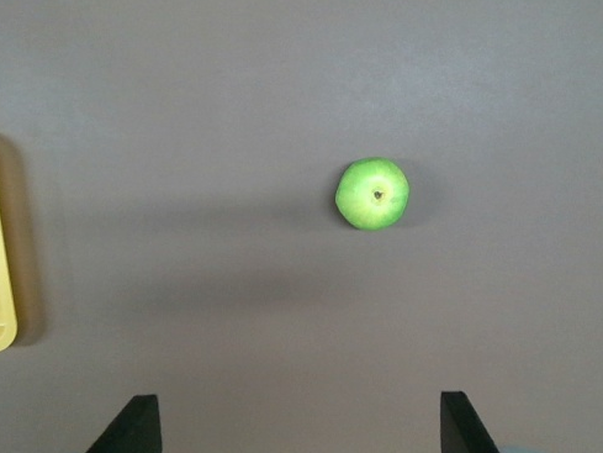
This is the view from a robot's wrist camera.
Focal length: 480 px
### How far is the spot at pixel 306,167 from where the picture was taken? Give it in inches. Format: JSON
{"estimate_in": 21.6}

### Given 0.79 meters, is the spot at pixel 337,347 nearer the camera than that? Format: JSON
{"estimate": true}

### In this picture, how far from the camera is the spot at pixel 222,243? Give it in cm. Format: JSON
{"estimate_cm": 57.7}

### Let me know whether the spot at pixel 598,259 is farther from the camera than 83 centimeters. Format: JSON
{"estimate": false}

